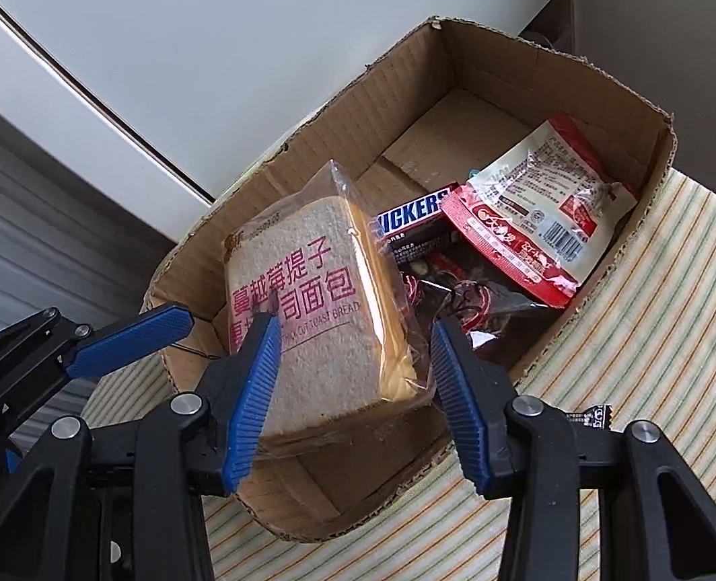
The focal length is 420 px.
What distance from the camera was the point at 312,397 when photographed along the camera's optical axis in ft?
0.57

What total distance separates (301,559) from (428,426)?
3.96 inches

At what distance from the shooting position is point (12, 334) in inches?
5.34

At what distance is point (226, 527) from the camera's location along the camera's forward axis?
0.680 ft

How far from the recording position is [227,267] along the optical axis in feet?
0.73

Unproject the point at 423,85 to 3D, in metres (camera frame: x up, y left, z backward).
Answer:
(0.132, -0.044, -0.243)

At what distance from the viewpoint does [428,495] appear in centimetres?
18.0

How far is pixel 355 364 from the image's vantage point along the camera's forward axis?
6.66 inches

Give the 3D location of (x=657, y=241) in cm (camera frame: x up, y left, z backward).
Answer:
(1.8, -15.4, -17.2)

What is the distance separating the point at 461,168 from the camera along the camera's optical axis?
0.23m

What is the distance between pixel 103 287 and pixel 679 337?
1.723 feet

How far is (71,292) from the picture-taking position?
1.298 feet

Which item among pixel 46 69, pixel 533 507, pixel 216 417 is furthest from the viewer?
pixel 46 69

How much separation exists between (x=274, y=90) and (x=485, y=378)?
27.0 centimetres

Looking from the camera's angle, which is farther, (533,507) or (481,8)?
(481,8)

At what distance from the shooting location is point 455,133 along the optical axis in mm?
236

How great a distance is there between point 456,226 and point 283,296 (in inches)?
3.50

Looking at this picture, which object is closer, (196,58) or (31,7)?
(31,7)

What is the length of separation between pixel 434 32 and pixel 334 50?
0.339 ft

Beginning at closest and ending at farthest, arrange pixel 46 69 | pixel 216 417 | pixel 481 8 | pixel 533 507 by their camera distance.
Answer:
pixel 533 507
pixel 216 417
pixel 46 69
pixel 481 8

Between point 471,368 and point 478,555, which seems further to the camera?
point 478,555

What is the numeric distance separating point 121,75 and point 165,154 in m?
0.07

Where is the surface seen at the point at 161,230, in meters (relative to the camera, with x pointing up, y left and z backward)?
(0.041, 0.147, -0.284)
